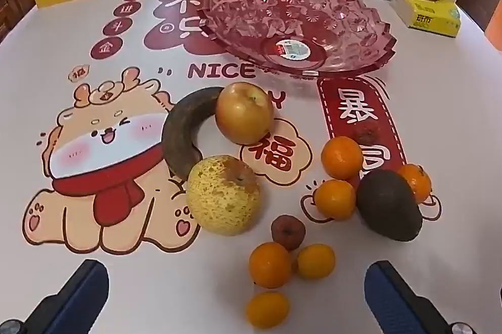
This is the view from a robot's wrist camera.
Question: If the dark avocado stays put and the blackened banana is nudged sideways toward it, is the blackened banana nudged right or left?
Answer: Right.

Question: If this photo were flipped horizontally, which side would the dark avocado be on, right or left?
Answer: Left.

Question: Which of the apple or the dark avocado would a wiper moving upward from the image's bottom border reach sooner?
Answer: The dark avocado.

